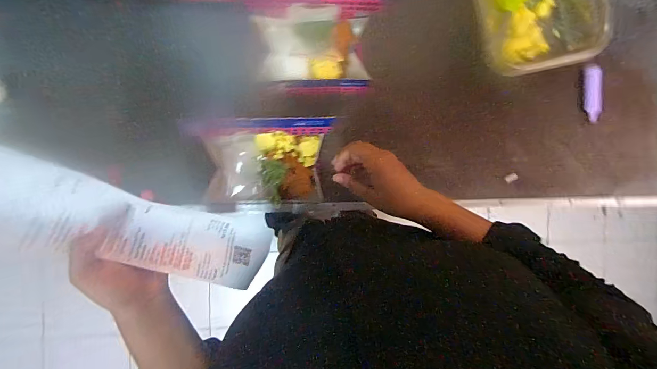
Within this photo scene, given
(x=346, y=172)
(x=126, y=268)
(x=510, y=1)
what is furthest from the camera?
(x=510, y=1)

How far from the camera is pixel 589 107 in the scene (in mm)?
580

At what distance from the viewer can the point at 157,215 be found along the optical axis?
0.329 m

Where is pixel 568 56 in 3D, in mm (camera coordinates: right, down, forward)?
(423, -225, 571)

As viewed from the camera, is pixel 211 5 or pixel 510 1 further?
pixel 510 1

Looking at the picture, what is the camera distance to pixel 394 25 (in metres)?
0.578

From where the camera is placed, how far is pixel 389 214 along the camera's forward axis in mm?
399

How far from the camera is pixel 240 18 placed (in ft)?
1.528

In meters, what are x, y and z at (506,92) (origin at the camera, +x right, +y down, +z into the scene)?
(0.310, -0.161, 0.565)

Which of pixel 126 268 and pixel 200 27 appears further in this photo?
pixel 200 27

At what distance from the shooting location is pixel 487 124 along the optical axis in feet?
1.959

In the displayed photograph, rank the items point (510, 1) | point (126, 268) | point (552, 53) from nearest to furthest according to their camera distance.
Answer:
point (126, 268)
point (510, 1)
point (552, 53)

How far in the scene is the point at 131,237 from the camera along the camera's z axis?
310 millimetres

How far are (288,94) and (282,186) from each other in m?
0.159

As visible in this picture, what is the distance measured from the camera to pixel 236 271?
1.179ft

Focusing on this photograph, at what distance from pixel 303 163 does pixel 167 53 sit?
0.888ft

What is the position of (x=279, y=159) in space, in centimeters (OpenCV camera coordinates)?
(-7.1, -3.7, 47.5)

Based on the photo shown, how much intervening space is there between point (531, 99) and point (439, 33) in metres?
0.199

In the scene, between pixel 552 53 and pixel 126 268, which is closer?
pixel 126 268

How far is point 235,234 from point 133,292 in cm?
11.2

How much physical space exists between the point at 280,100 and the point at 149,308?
34.6 cm

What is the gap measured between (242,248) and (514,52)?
20.78 inches

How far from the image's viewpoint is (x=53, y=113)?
50.8cm
